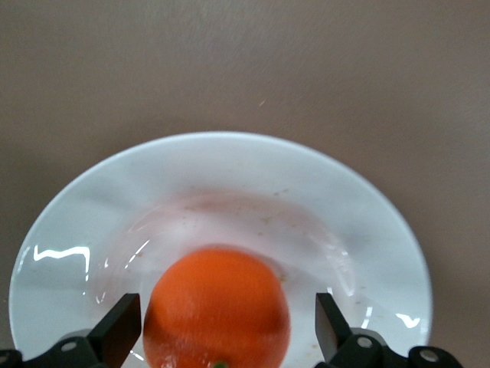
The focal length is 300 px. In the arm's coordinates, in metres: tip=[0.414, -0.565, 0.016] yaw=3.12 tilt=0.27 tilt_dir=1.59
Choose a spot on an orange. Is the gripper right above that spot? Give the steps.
Orange: at (218, 313)
Where the gripper would land: (228, 299)
Gap right in the image: about -0.002 m
Gap up in the image: about 0.015 m, ignoring height (the point only appears below the landing spot because of the viewpoint)
Image right, in the arm's axes = (cos(yaw), sin(yaw)) = (cos(3.12), sin(3.12)) = (-1.000, 0.022)
Image up, in the arm's axes = (-sin(yaw), cos(yaw)) = (-0.022, -1.000)
Move = gap right * image right + gap up * image up = -0.002 * (-1.000, 0.022) + 0.015 * (-0.022, -1.000) = (0.002, -0.015) m
Target = tip + move = (0.414, -0.565) + (0.002, -0.015) = (0.416, -0.580) m
Distance to move = sqrt(0.002^2 + (-0.015)^2) = 0.015 m
Lined up (within 0.02 m)? 0.015 < 0.02, so yes
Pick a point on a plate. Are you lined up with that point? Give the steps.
Plate: at (266, 195)
Where the gripper would land: (228, 299)
Gap right in the image: about 0.022 m
Gap up in the image: about 0.054 m
Image right, in the arm's axes = (cos(yaw), sin(yaw)) = (cos(3.12), sin(3.12)) = (-1.000, 0.022)
Image up, in the arm's axes = (-sin(yaw), cos(yaw)) = (-0.022, -1.000)
Move = gap right * image right + gap up * image up = 0.022 * (-1.000, 0.022) + 0.054 * (-0.022, -1.000) = (-0.023, -0.054) m
Target = tip + move = (0.414, -0.565) + (-0.023, -0.054) = (0.391, -0.619) m
Distance to move = sqrt((-0.023)^2 + (-0.054)^2) = 0.059 m
Lined up (within 0.02 m)? 0.059 >= 0.02, so no
